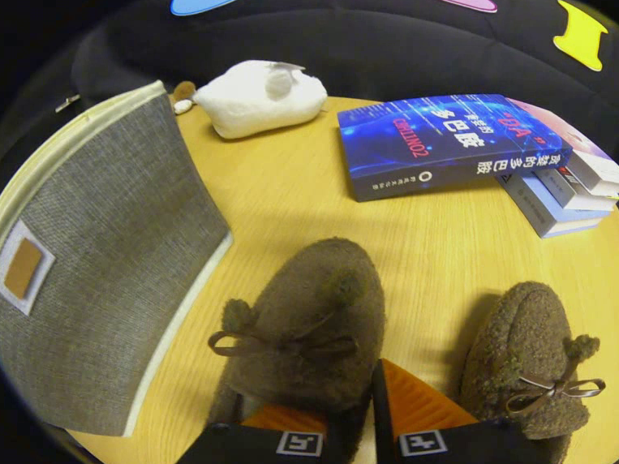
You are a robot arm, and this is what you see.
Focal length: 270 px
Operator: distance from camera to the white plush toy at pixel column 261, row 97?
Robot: Looking through the camera, the white plush toy at pixel column 261, row 97 is about 0.306 metres away.
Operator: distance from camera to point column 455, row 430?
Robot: Looking through the camera, point column 455, row 430 is about 0.049 metres away.
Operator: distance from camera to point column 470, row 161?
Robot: Looking through the camera, point column 470, row 161 is about 0.219 metres away.
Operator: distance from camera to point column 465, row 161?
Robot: Looking through the camera, point column 465, row 161 is about 0.220 metres away.
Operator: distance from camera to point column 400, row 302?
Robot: Looking through the camera, point column 400, row 302 is about 0.195 metres away.
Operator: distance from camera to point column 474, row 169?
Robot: Looking through the camera, point column 474, row 169 is about 0.227 metres away.
